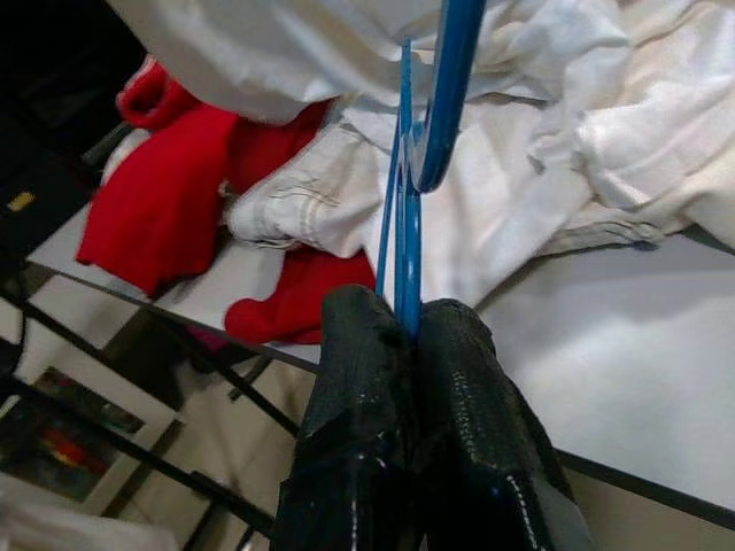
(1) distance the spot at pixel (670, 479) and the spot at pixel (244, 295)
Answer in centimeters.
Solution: My estimate is 29.5 cm.
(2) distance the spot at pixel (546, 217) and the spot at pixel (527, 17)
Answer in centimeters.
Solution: My estimate is 10.2 cm.
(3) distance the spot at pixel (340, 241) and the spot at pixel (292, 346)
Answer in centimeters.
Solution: My estimate is 8.1 cm.
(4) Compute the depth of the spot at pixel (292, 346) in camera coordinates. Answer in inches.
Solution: Maybe 12.0 in.
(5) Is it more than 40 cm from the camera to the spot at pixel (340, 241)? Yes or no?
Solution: no
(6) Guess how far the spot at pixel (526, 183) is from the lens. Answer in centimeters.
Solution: Approximately 23.4 cm.
